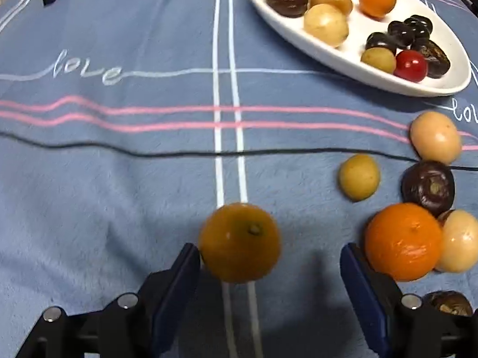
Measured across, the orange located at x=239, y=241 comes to 4 cm.
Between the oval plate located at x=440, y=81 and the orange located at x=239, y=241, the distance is 25 cm.
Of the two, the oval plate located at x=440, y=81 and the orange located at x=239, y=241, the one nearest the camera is the orange.
